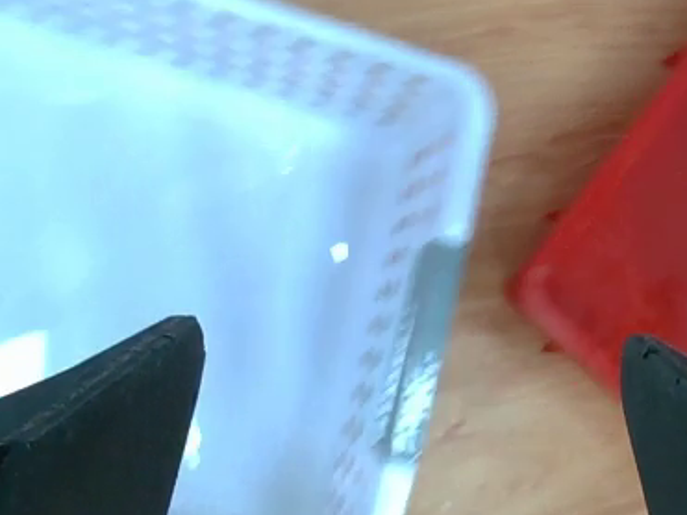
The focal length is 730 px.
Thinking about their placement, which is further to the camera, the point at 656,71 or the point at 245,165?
the point at 656,71

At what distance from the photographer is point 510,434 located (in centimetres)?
45.2

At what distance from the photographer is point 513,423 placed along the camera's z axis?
453 millimetres

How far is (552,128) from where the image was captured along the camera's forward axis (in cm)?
47.5

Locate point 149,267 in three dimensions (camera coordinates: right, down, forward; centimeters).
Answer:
(-10.7, 0.6, 41.5)

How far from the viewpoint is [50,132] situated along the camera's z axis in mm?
410

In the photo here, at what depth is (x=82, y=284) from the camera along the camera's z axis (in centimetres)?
40.9

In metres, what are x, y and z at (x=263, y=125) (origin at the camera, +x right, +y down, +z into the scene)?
(-0.045, -0.077, 0.426)

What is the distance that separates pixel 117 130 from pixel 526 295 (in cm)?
24.4

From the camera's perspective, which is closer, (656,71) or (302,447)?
(302,447)

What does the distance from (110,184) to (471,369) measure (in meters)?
0.240

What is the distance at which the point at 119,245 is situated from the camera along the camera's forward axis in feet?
1.355

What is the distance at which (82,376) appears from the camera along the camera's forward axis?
0.113 metres

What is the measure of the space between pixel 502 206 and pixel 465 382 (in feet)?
0.380

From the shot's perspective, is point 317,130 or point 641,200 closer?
point 317,130

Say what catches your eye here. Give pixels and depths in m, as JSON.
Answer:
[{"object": "white perforated basket", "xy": [86, 212], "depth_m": 0.412}]

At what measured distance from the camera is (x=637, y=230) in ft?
1.553

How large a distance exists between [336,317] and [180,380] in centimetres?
28.5
